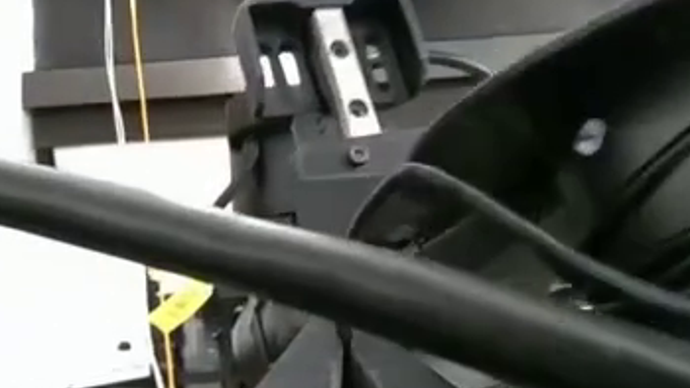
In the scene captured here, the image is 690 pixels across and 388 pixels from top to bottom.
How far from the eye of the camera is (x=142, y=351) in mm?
2984

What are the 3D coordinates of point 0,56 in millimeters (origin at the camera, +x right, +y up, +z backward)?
(-1716, 689, -3065)

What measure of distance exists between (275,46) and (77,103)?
10.689 ft

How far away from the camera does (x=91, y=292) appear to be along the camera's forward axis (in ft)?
9.306

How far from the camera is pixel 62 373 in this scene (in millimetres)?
2660

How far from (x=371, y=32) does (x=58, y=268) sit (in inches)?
112.01

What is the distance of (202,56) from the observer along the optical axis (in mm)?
3204

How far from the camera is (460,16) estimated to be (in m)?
3.306

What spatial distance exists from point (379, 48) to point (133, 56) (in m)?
3.217

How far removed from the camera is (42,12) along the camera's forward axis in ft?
10.545

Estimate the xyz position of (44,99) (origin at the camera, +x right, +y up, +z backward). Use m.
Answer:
(-1.524, 0.480, -3.126)

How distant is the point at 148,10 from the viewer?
3.218m

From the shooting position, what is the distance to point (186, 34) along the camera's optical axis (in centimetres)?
321.4
